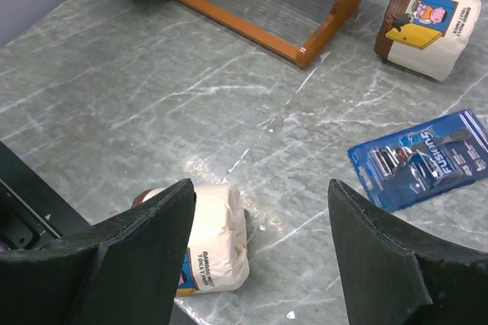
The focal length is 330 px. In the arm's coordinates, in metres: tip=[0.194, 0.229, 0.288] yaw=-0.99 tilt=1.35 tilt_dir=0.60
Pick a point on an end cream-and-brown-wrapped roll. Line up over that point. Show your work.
End cream-and-brown-wrapped roll: at (429, 21)
Where the gripper would land: (287, 266)
Offset right in the image ~ 0.198 m
Offset up in the image ~ 0.295 m
Image right, in the arm's axes = (cos(yaw), sin(yaw)) = (cos(-0.99), sin(-0.99)) = (0.549, -0.836)
Image up, in the arm's axes = (-sin(yaw), cos(yaw)) = (0.836, 0.549)
Move = offset right * image right + offset up * image up = 0.198 * (0.549, -0.836) + 0.295 * (0.836, 0.549) = (0.355, -0.004) m
Goal = tip + move = (0.194, 0.229) + (0.355, -0.004) = (0.549, 0.225) m
Length of the move = sqrt(0.355**2 + (-0.004)**2) = 0.355 m
Lined up before moving (within 0.02 m)? 0.355 >= 0.02, so no
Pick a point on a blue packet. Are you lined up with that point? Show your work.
Blue packet: at (406, 167)
Where the gripper would land: (287, 266)
Offset right in the image ~ 0.161 m
Offset up in the image ~ 0.124 m
Image right, in the arm's axes = (cos(yaw), sin(yaw)) = (cos(-0.99), sin(-0.99)) = (0.549, -0.836)
Image up, in the arm's axes = (-sin(yaw), cos(yaw)) = (0.836, 0.549)
Move = offset right * image right + offset up * image up = 0.161 * (0.549, -0.836) + 0.124 * (0.836, 0.549) = (0.192, -0.067) m
Goal = tip + move = (0.194, 0.229) + (0.192, -0.067) = (0.386, 0.162) m
Length of the move = sqrt(0.192**2 + (-0.067)**2) = 0.203 m
Lined up (within 0.02 m)? 0.203 >= 0.02, so no
